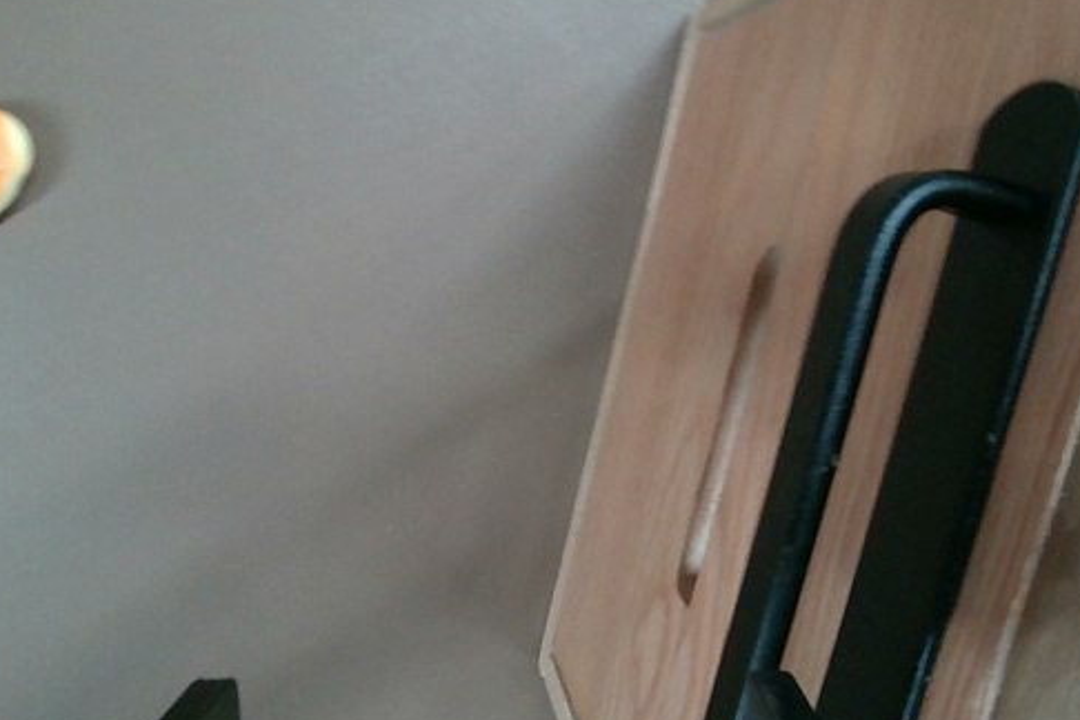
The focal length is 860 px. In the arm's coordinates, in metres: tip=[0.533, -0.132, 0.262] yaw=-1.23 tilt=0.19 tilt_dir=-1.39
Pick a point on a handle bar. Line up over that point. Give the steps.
Handle bar: at (814, 492)
Spot straight below the gripper: (423, 382)
Offset right in the image ≈ 0.062 m
Offset up in the image ≈ 0.029 m, ignoring height (the point only appears below the landing spot because of the viewpoint)
Image right, in the arm's axes = (cos(yaw), sin(yaw)) = (cos(-1.23), sin(-1.23)) = (0.334, -0.942)
Image up, in the arm's axes = (-sin(yaw), cos(yaw)) = (0.942, 0.334)
Move = offset right × image right + offset up × image up = 0.062 × (0.334, -0.942) + 0.029 × (0.942, 0.334) = (0.048, -0.049) m
Goal = tip + move = (0.533, -0.132) + (0.048, -0.049) = (0.581, -0.181) m
Distance to move = √(0.048² + (-0.049)²) = 0.069 m
Already lined up (within 0.02 m)? 0.069 ≥ 0.02, so no
